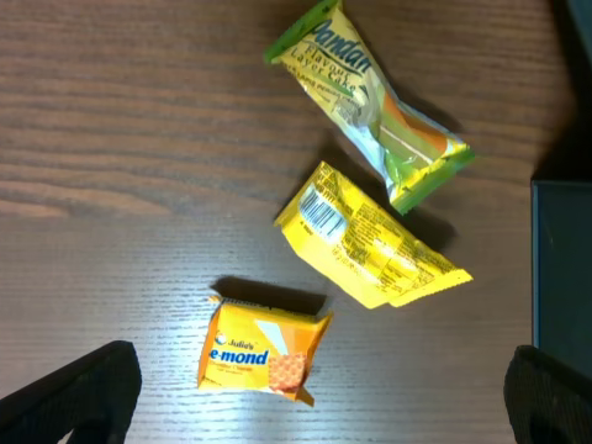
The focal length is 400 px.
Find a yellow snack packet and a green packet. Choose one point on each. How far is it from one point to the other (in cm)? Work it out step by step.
Yellow snack packet: at (345, 236), depth ≈ 22.1 cm
Green packet: at (413, 152), depth ≈ 21.4 cm
Difference across the image ≈ 5.8 cm
Depth difference = 22.1 − 21.4 = 0.7 cm
Total distance = √(difference across the image² + depth difference²) = √(5.8² + 0.7²) = 5.8 cm
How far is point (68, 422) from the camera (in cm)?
7.1
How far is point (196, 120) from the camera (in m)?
0.233
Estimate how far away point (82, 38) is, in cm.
22.0
